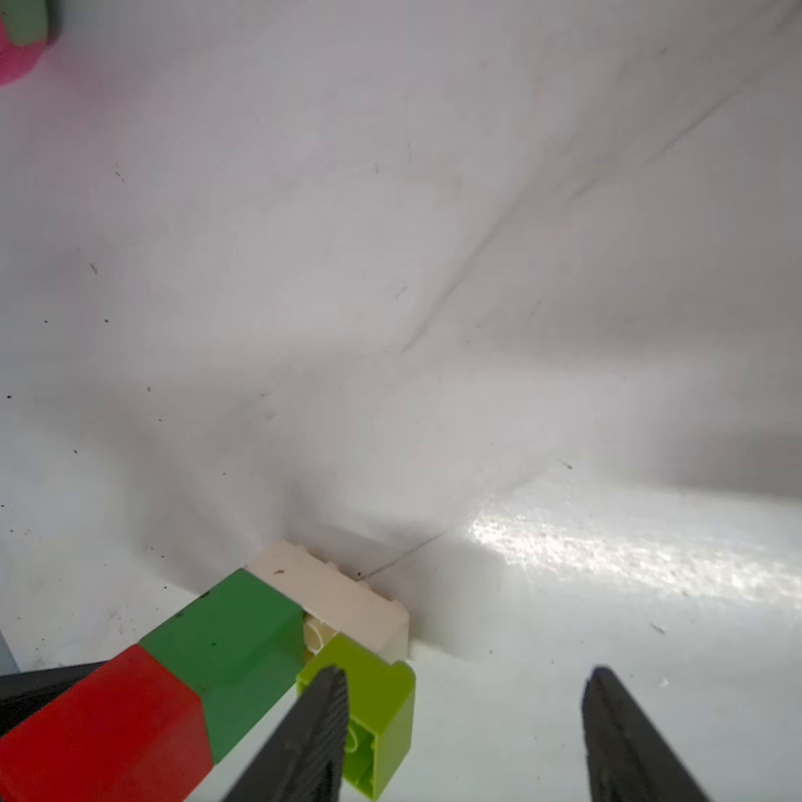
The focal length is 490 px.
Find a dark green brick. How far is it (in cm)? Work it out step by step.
Position in the image: (227, 644)
Edge pixels: (196, 599), (273, 706)
Apparent span = sqrt((273 - 196)**2 + (706 - 599)**2) = 132 px
True span ~ 4.3 cm
Depth = focal length * true span / apparent span = 490 * 4.3 / 132 = 16.0 cm
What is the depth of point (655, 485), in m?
0.12
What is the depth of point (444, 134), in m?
0.12
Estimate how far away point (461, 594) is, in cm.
16.3
